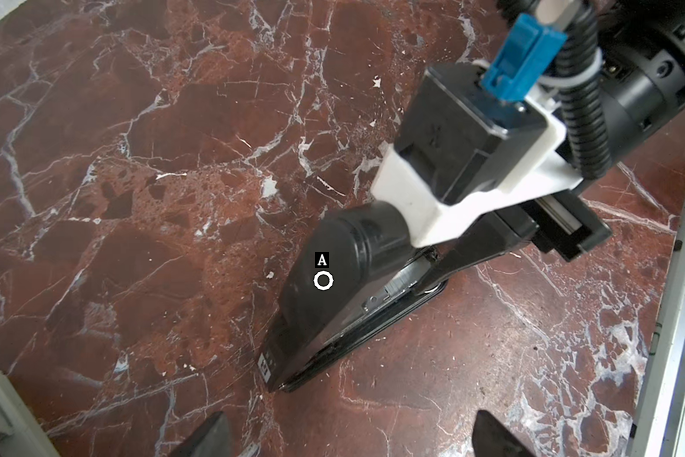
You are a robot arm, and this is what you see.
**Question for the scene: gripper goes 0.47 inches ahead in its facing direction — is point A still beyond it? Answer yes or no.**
yes

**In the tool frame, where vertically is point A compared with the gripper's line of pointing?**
up 1.4 inches

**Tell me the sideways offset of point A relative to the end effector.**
left 0.3 inches

